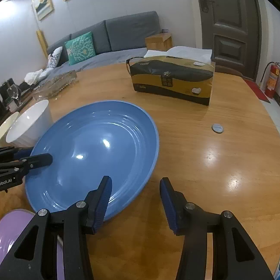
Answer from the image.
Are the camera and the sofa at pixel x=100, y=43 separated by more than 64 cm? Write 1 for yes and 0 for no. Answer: 1
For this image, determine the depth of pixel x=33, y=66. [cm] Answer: 137.8 cm from the camera.
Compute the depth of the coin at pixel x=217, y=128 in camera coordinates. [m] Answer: Somewhere near 0.176 m.
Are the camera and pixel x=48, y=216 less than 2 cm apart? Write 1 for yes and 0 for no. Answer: 0
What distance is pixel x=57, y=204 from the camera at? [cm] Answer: Approximately 12.4 cm.
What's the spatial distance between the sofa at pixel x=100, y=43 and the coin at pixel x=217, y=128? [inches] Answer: I get 67.6 in.
